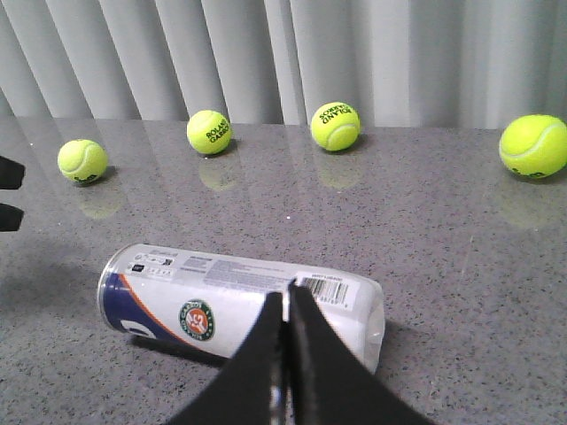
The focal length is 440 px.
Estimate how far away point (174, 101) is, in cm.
87.1
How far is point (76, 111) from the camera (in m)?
1.032
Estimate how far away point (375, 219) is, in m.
0.462
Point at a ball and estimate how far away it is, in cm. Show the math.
Location: (534, 139)
Opposite edges: (532, 115), (532, 177)
Apparent size = 177 − 115 = 62 px
True size ≈ 6.4 cm
Depth = focal length × true size ÷ apparent size = 440 × 6.4 ÷ 62 = 45.4 cm
